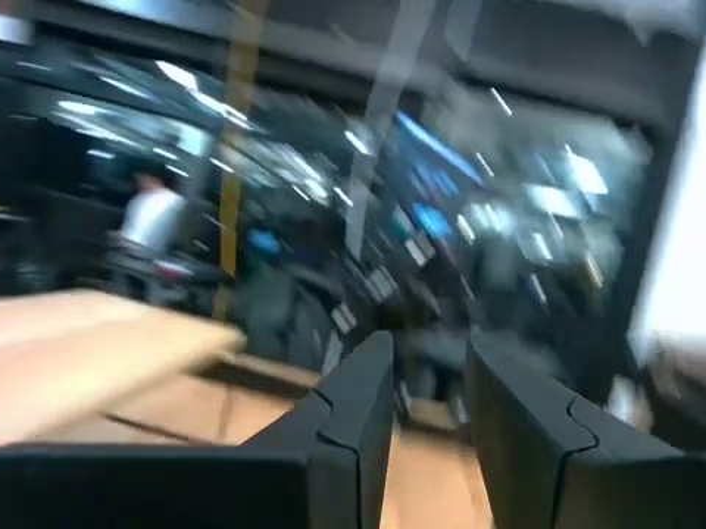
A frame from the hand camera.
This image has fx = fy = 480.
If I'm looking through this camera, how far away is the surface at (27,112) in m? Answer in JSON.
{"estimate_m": 2.79}
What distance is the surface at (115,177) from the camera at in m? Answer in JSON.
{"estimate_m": 2.77}
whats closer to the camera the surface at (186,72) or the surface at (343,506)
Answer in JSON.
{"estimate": "surface at (343,506)"}
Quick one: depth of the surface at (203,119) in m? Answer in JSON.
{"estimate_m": 2.75}
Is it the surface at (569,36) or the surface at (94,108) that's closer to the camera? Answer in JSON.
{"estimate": "surface at (569,36)"}
